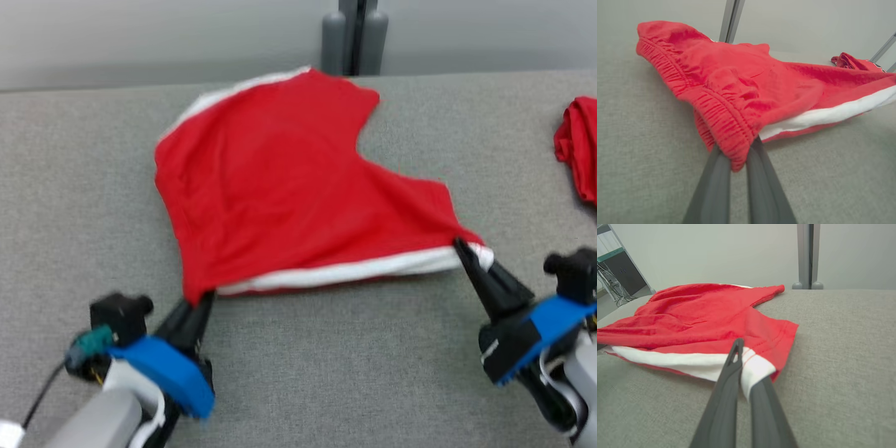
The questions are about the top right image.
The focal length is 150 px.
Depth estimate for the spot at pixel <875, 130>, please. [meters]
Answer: 0.259 meters.
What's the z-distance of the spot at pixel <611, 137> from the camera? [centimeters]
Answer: 12.6 centimeters.
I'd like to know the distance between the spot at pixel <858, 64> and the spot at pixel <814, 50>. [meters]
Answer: 0.468 meters.
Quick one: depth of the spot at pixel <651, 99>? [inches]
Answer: 6.4 inches.
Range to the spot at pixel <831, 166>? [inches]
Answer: 7.0 inches.
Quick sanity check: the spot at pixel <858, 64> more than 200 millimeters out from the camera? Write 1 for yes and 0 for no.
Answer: 1
